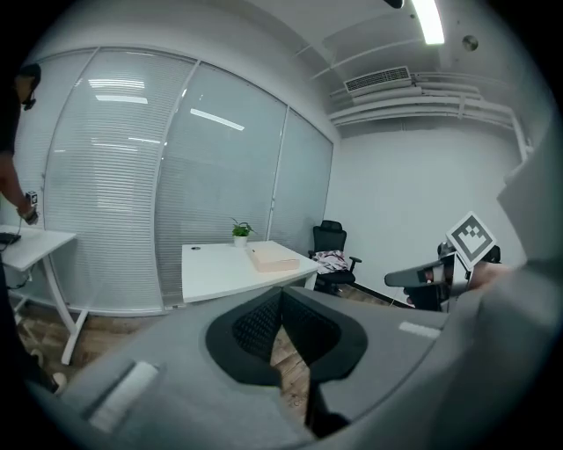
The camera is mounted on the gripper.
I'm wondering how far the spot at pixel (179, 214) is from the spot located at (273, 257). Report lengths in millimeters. 817 millimeters
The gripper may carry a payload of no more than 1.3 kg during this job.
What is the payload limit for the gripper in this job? 1.3 kg
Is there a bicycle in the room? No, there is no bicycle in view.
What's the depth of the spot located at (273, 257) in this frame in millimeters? 742 millimeters
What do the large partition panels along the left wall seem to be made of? They seem to be made of glass, with blinds showing through.
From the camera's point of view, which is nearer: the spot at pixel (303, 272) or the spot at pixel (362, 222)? The spot at pixel (303, 272)
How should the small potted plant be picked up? Grip it gently by the pot and keep it upright, so the leaves aren't crushed.
